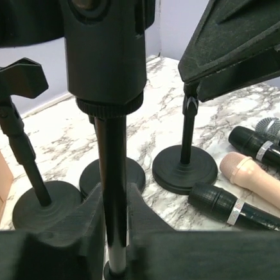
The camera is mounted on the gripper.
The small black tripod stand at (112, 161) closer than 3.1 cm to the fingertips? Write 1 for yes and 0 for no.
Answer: 0
